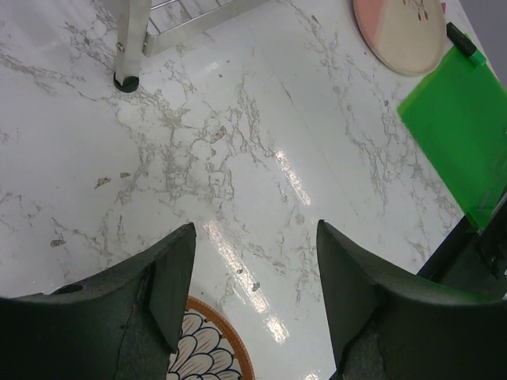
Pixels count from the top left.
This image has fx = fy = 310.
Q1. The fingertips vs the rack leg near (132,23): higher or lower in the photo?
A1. The fingertips are lower in the photo.

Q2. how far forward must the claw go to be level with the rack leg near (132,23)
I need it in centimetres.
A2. Around 15.3 cm to go.

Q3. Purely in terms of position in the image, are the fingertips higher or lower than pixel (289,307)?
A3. The fingertips are higher in the image.

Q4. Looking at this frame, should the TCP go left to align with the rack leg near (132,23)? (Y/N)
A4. Y

